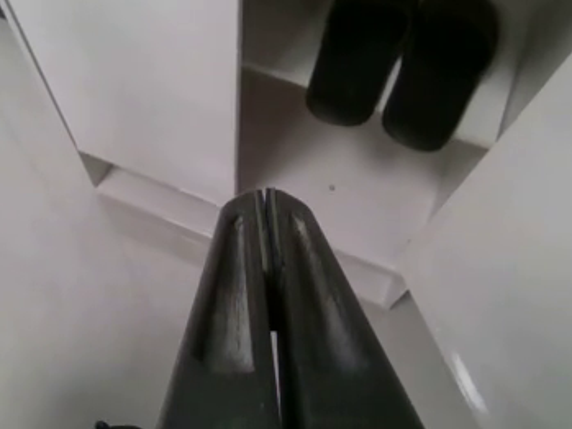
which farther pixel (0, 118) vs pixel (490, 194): pixel (0, 118)
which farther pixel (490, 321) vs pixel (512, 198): pixel (490, 321)
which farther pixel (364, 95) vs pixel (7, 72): pixel (7, 72)
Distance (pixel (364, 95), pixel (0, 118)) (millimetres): 826
